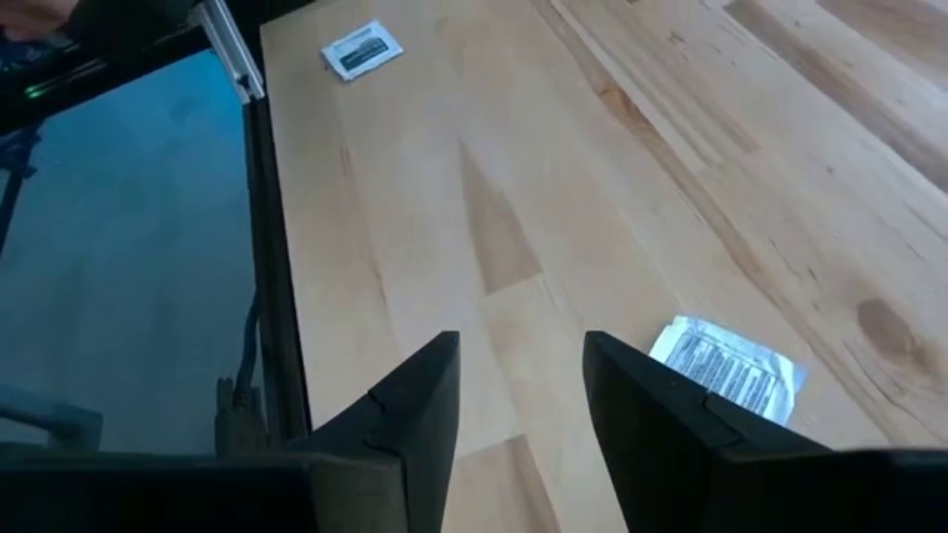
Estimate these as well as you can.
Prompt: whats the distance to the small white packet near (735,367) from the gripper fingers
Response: 13.3 cm

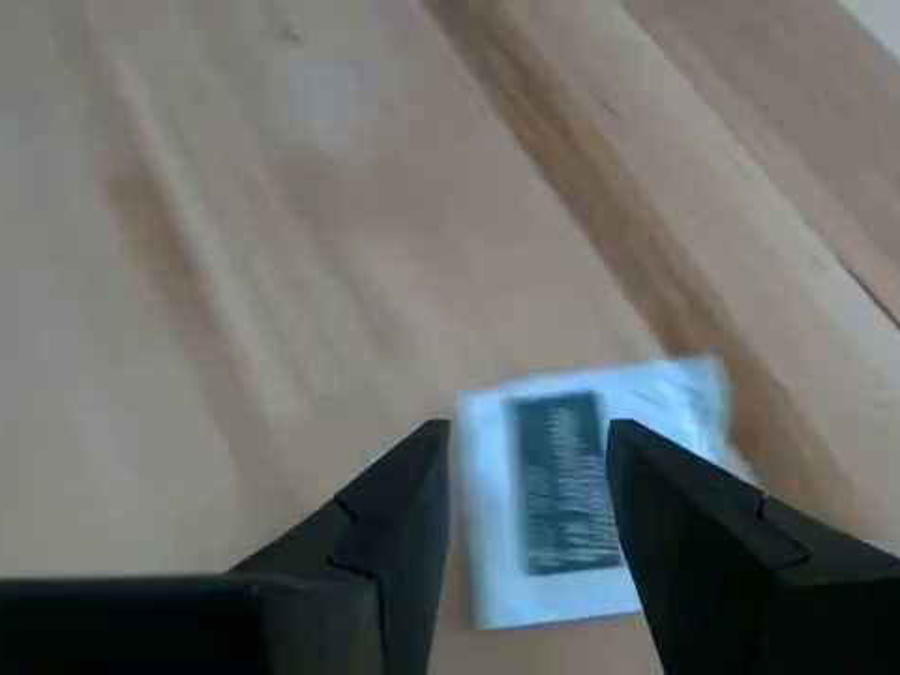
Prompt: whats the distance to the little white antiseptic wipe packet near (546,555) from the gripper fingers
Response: 3.2 cm

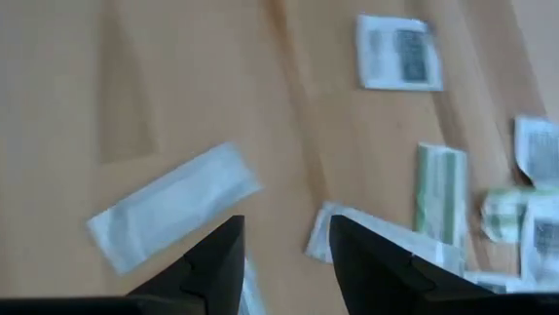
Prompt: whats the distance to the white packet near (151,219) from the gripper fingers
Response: 9.2 cm

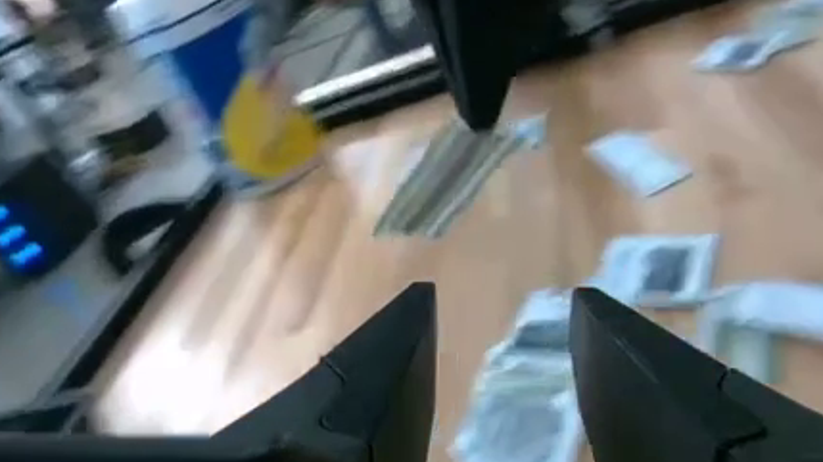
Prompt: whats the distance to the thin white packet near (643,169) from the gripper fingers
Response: 33.9 cm

